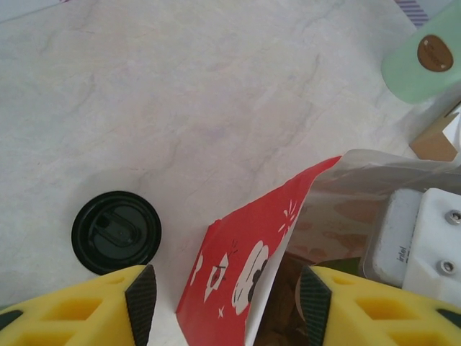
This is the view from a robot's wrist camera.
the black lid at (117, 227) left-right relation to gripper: Left.
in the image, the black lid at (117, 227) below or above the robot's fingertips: Above.
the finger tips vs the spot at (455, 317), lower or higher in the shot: Higher.
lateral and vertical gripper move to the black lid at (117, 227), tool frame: Left by 0.12 meters; down by 0.12 meters.
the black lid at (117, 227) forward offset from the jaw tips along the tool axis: 0.19 meters.
